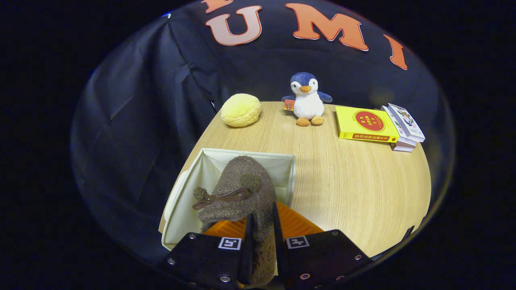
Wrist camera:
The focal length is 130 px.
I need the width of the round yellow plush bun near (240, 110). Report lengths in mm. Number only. 163
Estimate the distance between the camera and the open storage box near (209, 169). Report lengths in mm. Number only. 278
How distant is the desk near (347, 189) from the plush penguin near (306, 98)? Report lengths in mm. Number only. 371
